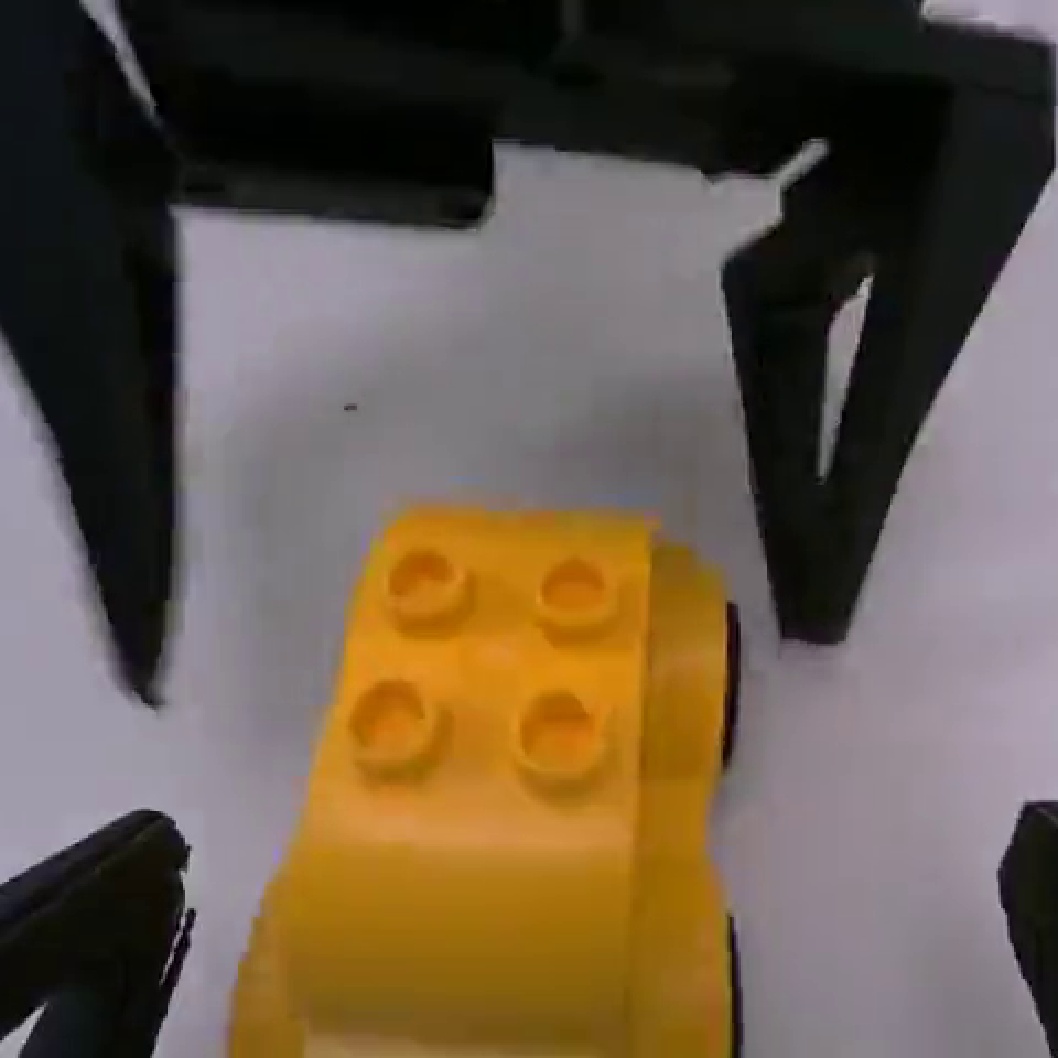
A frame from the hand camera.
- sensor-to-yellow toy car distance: 0.084 m
